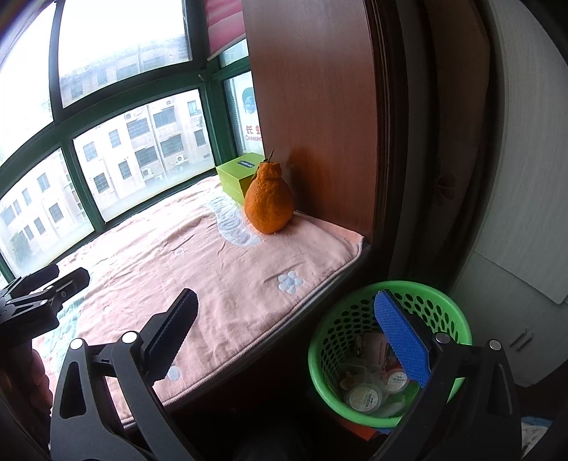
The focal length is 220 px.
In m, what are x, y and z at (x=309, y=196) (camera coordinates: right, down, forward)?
(0.049, -0.072, 0.467)

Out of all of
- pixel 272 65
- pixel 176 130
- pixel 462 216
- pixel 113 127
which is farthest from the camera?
pixel 176 130

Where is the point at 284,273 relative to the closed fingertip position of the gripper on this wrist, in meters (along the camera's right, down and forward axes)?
(-0.004, 0.040, 0.243)

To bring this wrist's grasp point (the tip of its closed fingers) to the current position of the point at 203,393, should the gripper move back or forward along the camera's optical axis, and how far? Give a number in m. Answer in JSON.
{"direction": "forward", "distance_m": 0.090}

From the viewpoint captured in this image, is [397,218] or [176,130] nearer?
[397,218]

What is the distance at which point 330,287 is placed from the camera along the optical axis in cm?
34.1

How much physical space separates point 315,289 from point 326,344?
109 mm

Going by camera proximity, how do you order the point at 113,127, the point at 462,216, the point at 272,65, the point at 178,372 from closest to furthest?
1. the point at 178,372
2. the point at 272,65
3. the point at 462,216
4. the point at 113,127

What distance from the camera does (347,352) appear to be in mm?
416

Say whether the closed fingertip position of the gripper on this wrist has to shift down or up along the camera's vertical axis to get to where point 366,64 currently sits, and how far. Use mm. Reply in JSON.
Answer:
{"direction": "up", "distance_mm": 265}

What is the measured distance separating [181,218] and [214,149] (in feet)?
1.378

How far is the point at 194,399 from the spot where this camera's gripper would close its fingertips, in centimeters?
24.5

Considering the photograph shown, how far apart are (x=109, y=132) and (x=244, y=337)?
845 mm

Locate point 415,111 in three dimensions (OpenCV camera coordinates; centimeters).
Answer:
(25.7, -23.6, 33.5)

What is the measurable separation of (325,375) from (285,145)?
44.8cm

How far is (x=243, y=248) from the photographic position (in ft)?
1.462

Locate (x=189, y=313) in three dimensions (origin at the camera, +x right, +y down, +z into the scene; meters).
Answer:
(-0.048, 0.041, 0.094)

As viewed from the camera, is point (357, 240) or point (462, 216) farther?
point (462, 216)

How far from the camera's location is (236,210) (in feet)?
1.864

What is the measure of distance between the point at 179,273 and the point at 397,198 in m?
0.452

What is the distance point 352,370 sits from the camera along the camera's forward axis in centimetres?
39.3

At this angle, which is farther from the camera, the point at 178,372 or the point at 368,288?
the point at 368,288

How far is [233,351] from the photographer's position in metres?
0.256

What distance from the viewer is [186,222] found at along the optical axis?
0.569 meters

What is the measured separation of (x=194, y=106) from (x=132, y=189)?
1.400 ft

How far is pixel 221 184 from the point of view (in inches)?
30.62

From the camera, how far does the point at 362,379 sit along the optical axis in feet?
1.225
